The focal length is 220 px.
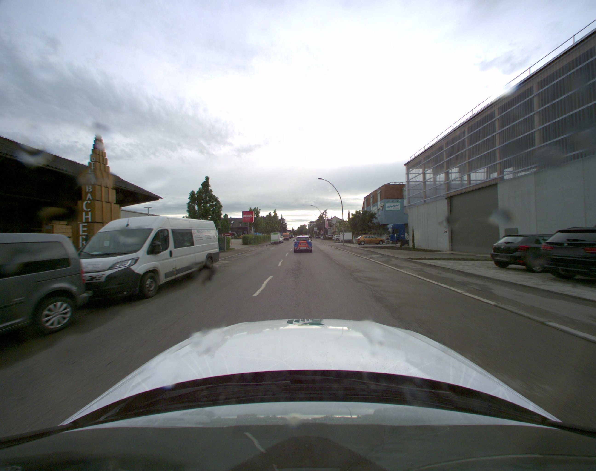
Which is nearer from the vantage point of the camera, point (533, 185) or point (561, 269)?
point (561, 269)

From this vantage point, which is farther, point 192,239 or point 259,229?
point 259,229

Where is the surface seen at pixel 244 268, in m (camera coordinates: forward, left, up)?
(11.22, 2.92, -1.72)

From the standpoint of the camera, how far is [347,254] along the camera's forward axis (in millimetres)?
17220

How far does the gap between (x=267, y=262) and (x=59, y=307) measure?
9572 millimetres

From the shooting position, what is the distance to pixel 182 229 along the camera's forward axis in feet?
26.9

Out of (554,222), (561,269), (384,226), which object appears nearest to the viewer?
(561,269)

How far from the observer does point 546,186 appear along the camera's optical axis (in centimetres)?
1489

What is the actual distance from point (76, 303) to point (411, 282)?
8382 millimetres

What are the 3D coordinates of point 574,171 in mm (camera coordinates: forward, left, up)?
(13363, -16300, 3689)

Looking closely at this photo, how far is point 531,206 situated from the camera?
15876 millimetres

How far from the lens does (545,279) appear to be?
22.8 feet

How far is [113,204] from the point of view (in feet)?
35.4

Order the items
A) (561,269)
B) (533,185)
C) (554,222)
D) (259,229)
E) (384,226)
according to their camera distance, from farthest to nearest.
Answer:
(259,229), (384,226), (533,185), (554,222), (561,269)

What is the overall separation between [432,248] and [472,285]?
24312 mm

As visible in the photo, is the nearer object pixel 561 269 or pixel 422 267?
pixel 561 269

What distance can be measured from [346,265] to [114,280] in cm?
877

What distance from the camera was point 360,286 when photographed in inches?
257

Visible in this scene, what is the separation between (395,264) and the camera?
11.3 meters

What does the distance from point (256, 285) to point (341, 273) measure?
3402mm

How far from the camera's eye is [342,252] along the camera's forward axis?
19274 mm

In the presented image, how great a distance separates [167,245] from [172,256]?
0.35m

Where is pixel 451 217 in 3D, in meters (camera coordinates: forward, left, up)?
(24.66, -16.57, 1.78)
